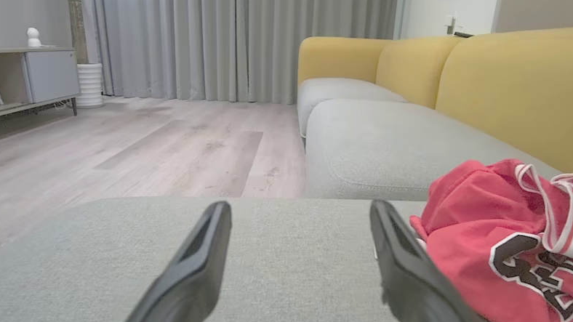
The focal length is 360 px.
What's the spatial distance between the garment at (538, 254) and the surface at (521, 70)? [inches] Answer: About 40.5 inches.
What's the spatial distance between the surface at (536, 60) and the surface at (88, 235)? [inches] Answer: About 47.0 inches.
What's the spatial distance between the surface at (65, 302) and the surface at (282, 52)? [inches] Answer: About 143.5 inches.
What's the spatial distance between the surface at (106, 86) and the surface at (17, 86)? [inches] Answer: About 60.8 inches.
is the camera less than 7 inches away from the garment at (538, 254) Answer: Nope.
